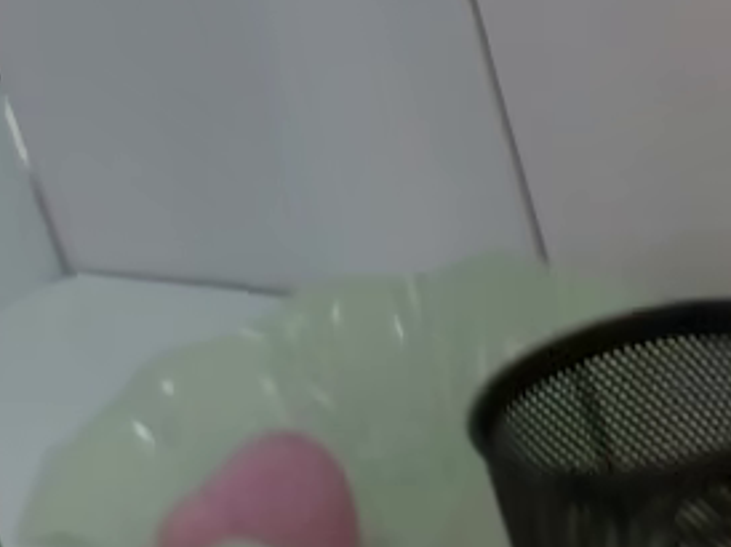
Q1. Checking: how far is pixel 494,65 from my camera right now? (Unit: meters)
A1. 0.657 meters

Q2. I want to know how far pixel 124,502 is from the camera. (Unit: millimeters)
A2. 562 millimeters

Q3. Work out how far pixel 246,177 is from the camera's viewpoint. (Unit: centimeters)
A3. 82.4 centimeters

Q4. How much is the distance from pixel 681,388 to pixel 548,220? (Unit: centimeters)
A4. 28.7 centimeters

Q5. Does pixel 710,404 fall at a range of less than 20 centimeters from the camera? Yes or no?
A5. no

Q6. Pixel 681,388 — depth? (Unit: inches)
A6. 15.5 inches

